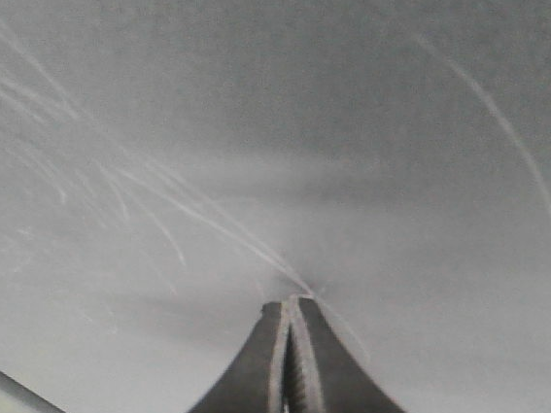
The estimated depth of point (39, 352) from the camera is 19.2 cm.
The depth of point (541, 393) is 11.7 cm.
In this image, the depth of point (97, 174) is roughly 10.8 cm.
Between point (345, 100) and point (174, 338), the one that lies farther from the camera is point (174, 338).
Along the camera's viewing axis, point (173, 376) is 17.1 cm out.
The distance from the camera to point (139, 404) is 20.0 cm.
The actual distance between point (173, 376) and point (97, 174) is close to 9.2 cm.
